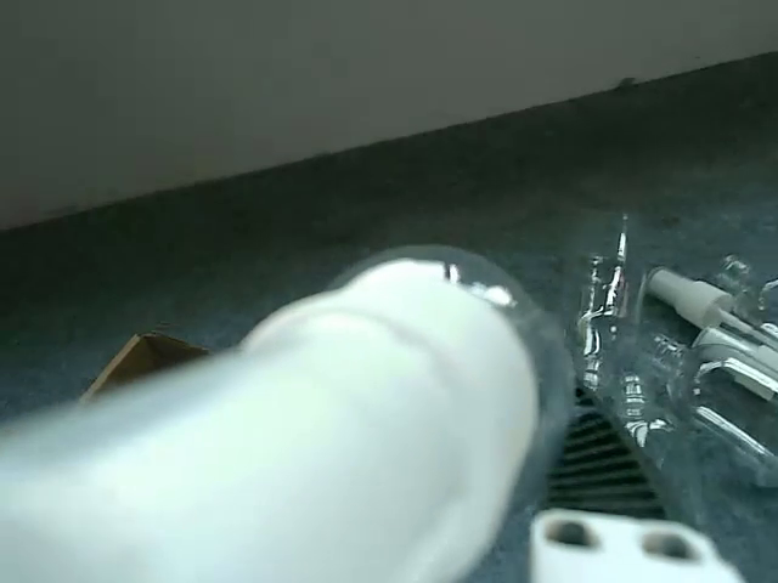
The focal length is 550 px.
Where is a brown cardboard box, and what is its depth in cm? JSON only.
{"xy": [150, 352], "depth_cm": 31.4}
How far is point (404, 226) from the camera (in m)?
0.391
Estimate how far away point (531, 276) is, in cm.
34.1
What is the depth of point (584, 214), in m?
0.365
